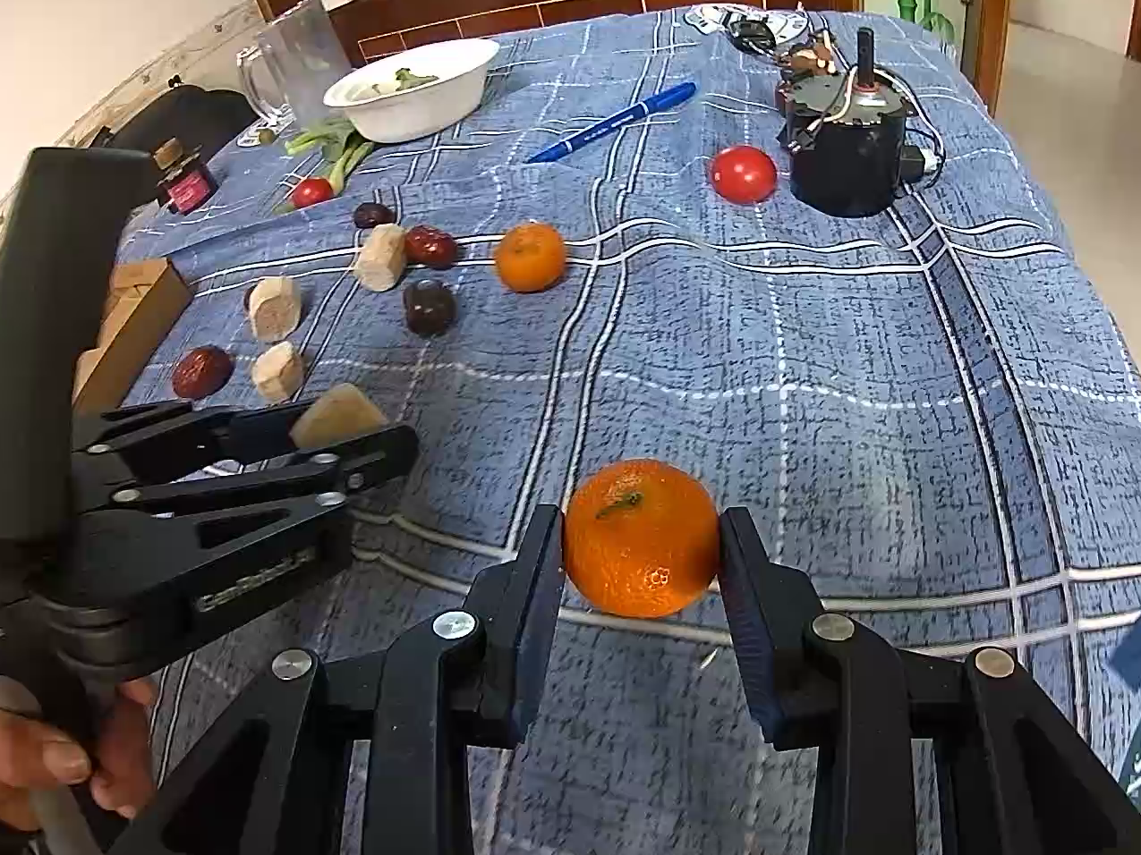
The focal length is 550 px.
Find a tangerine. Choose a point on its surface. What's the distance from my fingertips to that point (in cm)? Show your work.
Where the fingertips would meet: pixel (640, 528), depth ≈ 12.9 cm
Tangerine: pixel (642, 537), depth ≈ 10.5 cm
Forward = object depth - fingertip depth = 10.5 - 12.9 = -2.4 cm
Right of the fingertips ≈ 0.0 cm
Down from the fingertips ≈ -0.5 cm
Distance = √(forward² + right² + down²) = √((-2.4)² + 0.0² + (-0.5)²) = 2.5 cm
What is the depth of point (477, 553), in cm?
16.9
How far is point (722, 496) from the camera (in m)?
0.165
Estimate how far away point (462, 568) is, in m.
0.166
